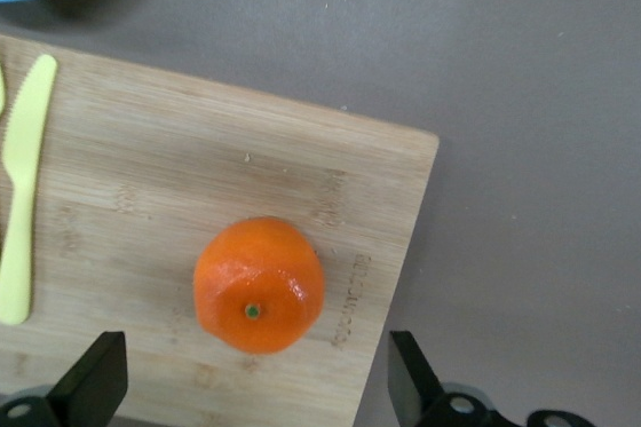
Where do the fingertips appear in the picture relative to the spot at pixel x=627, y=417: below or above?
Above.
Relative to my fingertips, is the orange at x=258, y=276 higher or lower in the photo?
Higher.
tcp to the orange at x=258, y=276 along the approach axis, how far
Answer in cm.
~6 centimetres.
